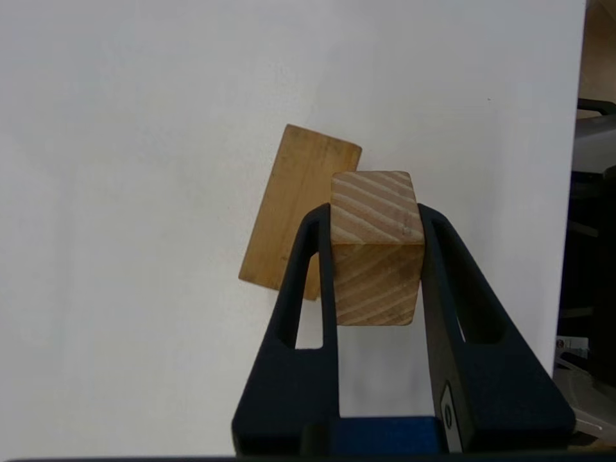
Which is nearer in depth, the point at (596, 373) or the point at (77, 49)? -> the point at (77, 49)
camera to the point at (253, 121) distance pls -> 199 mm
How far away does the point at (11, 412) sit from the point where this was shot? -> 192 mm
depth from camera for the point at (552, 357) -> 190 mm
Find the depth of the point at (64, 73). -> 199 mm
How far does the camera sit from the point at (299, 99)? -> 199 mm
